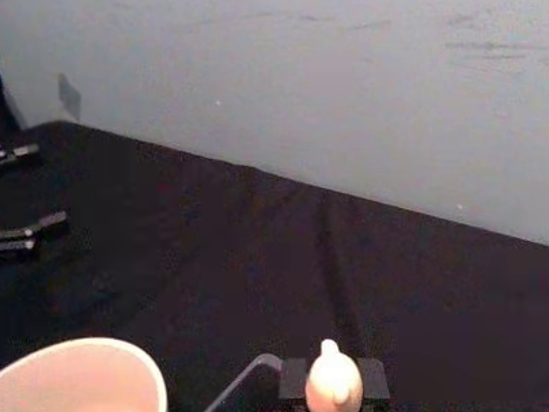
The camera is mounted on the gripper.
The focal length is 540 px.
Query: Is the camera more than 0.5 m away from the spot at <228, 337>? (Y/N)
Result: N.
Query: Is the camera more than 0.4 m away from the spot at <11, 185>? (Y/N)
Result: Y.
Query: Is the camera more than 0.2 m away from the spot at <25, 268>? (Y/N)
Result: Y.
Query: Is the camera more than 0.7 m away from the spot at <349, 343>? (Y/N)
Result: N.
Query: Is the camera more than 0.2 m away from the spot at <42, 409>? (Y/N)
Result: Y.
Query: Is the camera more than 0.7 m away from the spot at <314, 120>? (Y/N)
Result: N.
